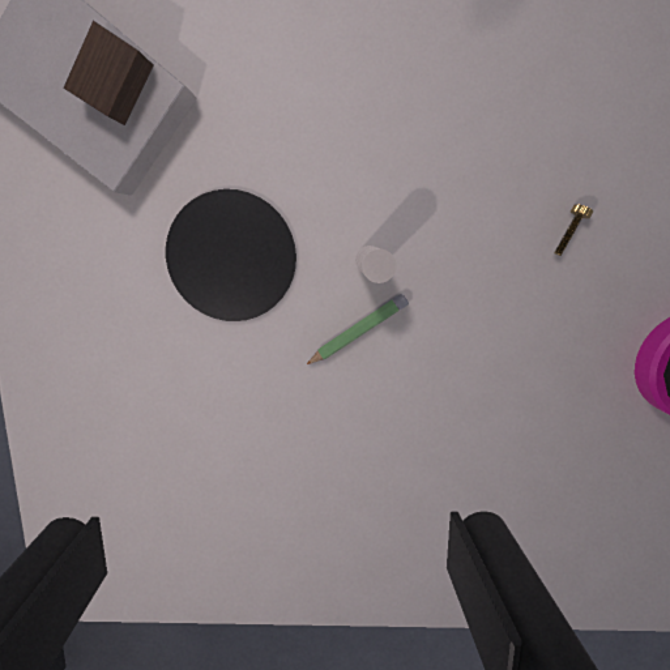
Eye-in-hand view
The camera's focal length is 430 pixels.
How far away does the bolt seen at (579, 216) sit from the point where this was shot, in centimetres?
Looks like 32.5 centimetres.
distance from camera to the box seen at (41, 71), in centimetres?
The camera is 27.6 centimetres from the box seen at (41, 71).
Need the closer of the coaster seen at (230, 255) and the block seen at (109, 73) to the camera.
the block
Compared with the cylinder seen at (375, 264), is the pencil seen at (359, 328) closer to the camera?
Nope.
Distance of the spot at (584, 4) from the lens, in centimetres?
Around 30.1 centimetres.
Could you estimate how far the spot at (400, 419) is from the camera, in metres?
Depth: 0.370 metres.
